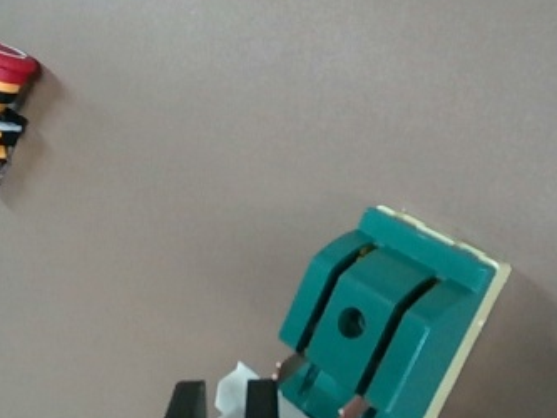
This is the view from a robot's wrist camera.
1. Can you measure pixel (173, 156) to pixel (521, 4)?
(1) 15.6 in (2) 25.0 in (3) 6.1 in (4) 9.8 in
(3) 6.1 in
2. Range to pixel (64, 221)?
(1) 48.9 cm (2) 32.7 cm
(2) 32.7 cm
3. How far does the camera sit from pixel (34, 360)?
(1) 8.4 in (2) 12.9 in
(2) 12.9 in
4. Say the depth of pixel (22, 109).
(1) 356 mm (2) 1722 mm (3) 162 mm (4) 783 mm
(1) 356 mm
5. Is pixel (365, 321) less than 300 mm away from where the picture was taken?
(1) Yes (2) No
(1) Yes
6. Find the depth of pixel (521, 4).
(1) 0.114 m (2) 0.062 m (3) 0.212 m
(3) 0.212 m
